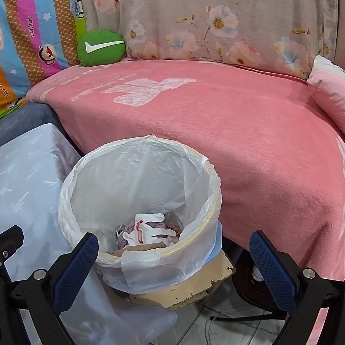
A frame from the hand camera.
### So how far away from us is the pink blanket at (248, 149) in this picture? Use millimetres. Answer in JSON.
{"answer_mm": 291}

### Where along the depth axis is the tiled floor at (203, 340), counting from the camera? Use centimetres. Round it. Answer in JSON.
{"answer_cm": 58}

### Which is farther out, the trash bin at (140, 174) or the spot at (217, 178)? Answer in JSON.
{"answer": "trash bin at (140, 174)"}

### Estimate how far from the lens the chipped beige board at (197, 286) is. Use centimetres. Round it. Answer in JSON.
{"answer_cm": 38}

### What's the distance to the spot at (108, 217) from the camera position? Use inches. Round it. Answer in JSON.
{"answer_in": 16}

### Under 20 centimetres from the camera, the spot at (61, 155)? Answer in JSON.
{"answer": false}

